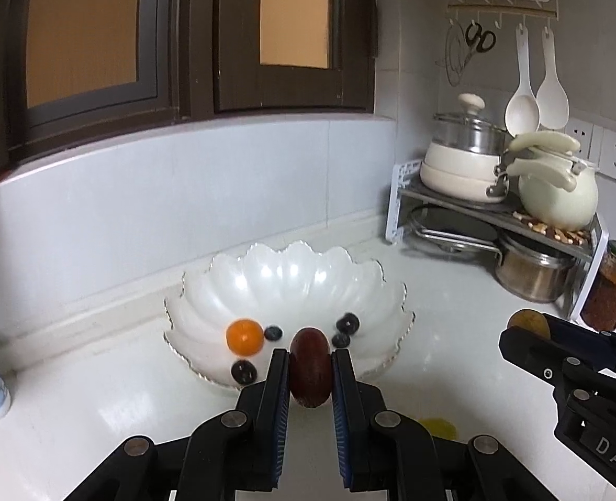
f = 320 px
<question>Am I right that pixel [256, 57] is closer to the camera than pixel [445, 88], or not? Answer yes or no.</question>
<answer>Yes.</answer>
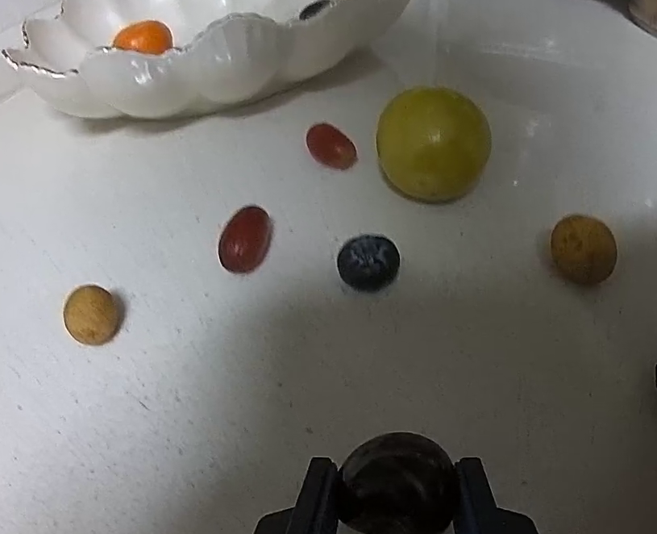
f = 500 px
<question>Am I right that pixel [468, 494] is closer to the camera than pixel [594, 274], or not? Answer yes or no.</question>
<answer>Yes.</answer>
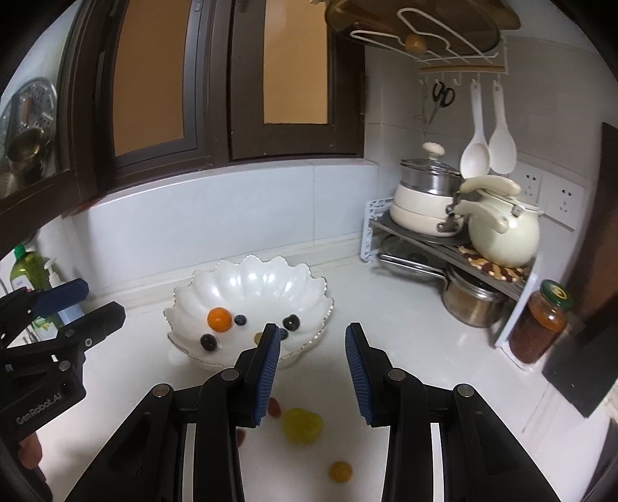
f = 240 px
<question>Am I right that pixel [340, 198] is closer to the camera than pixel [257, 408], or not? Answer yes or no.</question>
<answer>No.</answer>
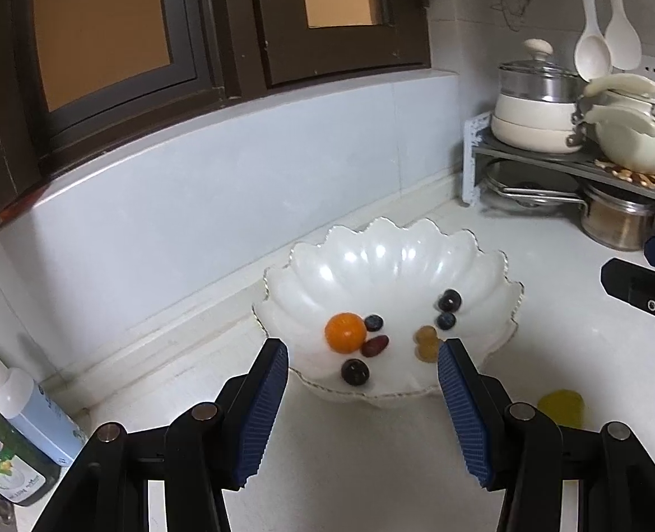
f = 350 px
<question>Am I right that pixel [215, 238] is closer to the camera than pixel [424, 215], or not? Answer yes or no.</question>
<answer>Yes.</answer>
